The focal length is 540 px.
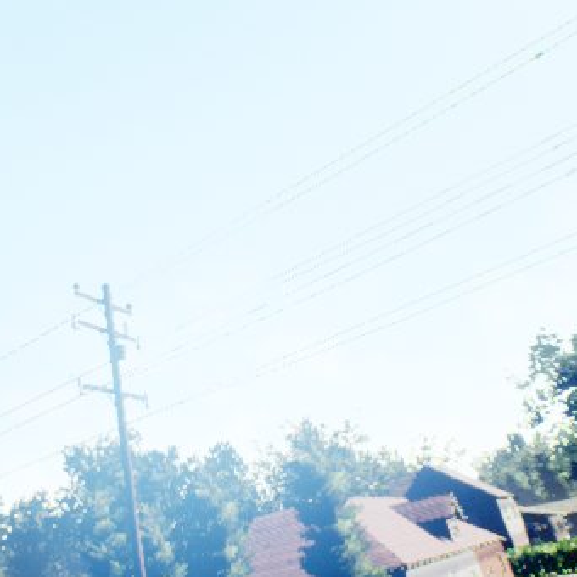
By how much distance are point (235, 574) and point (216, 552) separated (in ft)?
4.61

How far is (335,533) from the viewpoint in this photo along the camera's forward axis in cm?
2531

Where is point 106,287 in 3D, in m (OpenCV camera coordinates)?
(-5.02, 0.04, 14.11)

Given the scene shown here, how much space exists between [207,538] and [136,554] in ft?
58.0

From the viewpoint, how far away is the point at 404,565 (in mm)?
25856

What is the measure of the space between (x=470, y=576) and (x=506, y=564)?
12659 mm

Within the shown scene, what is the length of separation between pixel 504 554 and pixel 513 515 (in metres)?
9.30

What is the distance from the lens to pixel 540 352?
3304 inches

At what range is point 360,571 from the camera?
80.8 feet

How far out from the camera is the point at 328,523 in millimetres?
25485

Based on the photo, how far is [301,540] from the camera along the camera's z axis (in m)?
31.0

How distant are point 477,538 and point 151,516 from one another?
24.8 meters

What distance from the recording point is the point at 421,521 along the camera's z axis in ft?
121

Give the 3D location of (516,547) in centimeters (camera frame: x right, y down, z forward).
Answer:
(2047, 2431, 5231)

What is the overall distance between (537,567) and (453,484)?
9.93m

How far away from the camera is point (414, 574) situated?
26.9 metres

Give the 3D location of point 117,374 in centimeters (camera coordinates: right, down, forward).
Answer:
(-435, 220, 1296)

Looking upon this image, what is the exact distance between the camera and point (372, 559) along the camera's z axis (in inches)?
1065
